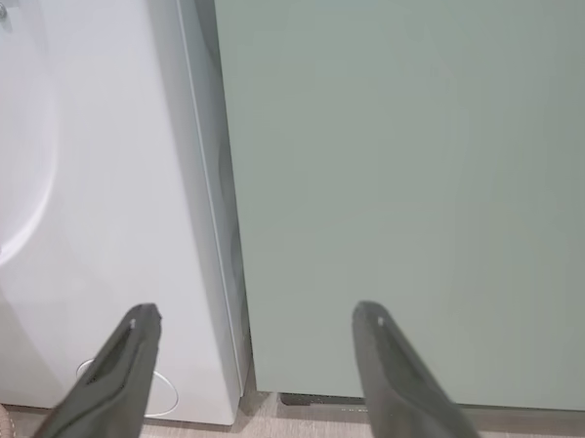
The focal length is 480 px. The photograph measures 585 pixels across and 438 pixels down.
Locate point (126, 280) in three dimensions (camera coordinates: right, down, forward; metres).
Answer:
(-0.144, 0.053, 0.403)

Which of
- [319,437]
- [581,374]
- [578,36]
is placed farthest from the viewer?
[319,437]

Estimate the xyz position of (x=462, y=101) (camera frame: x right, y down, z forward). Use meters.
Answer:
(0.104, -0.071, 0.313)

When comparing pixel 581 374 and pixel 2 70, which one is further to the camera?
pixel 581 374

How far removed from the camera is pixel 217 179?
14.33 inches

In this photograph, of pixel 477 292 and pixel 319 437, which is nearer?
pixel 477 292

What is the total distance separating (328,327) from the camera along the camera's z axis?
1.437 feet

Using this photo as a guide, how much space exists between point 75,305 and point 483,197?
1.181 ft

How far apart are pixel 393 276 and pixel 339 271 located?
4.4 cm

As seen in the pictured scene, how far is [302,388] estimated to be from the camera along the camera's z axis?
1.628ft

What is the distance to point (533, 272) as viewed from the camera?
1.273 feet

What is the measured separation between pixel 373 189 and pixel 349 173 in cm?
2.2

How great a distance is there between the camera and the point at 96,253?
387mm

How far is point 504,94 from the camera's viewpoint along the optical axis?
31.0 centimetres

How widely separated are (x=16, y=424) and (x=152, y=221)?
421 mm

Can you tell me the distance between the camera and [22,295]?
42.5 cm

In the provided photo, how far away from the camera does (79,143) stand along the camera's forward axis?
329 mm

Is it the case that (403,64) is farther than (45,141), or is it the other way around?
(45,141)

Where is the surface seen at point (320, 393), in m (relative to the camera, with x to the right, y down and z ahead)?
(0.031, 0.189, 0.500)

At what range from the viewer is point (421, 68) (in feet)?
0.996

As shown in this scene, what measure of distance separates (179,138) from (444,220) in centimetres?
20.1

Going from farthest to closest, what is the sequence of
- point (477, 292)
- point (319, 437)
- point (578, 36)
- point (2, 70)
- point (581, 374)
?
point (319, 437)
point (581, 374)
point (477, 292)
point (2, 70)
point (578, 36)

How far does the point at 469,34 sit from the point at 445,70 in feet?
0.073
